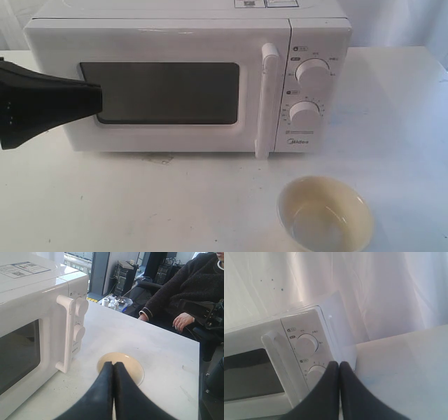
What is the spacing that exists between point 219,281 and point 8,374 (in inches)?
35.33

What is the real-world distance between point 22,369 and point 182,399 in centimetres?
39.2

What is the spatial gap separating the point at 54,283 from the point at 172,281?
80.0 cm

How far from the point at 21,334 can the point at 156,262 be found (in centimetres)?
368.0

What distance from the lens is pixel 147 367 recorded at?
1.766 ft

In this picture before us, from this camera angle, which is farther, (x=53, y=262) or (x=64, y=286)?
(x=53, y=262)

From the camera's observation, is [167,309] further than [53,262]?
Yes

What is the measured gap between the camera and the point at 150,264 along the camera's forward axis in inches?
141.03

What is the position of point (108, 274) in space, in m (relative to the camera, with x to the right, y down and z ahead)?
(-0.052, -0.799, 2.586)

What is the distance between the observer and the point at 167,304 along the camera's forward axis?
986 mm

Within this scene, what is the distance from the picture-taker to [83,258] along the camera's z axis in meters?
2.925

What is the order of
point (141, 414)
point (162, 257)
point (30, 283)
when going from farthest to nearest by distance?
point (162, 257) → point (30, 283) → point (141, 414)

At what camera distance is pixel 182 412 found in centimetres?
42.5

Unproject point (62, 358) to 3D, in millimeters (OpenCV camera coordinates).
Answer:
(-119, 75, 420)

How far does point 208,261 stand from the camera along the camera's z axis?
2.763 feet

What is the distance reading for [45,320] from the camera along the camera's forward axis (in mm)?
322

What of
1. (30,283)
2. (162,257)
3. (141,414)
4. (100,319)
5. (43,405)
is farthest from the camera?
(162,257)

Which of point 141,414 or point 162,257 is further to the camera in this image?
point 162,257

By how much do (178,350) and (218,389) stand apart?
19.3 cm

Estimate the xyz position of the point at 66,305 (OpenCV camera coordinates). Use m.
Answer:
(-0.082, -0.042, 0.319)

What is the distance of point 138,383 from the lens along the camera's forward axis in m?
0.424

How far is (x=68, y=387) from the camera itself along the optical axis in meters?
0.430

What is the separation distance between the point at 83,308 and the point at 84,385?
0.198 m
